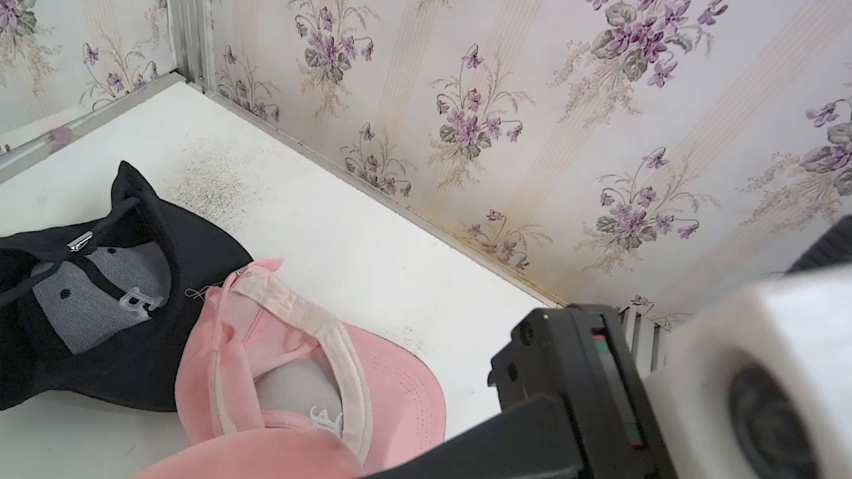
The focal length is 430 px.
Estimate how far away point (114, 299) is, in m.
0.415
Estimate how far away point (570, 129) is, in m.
0.509
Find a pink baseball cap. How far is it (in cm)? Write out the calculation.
Position in the image: (278, 369)
Edge pixels: (187, 343), (438, 384)
Size in pixels = √((438 - 187)² + (384 - 343)²) = 254 px
Actual size ≈ 24.2 cm
Distance = focal length · actual size / size in pixels = 430 · 24.2 / 254 = 41.0 cm
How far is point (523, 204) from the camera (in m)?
0.595
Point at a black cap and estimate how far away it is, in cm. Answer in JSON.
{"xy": [68, 307], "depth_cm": 39.0}
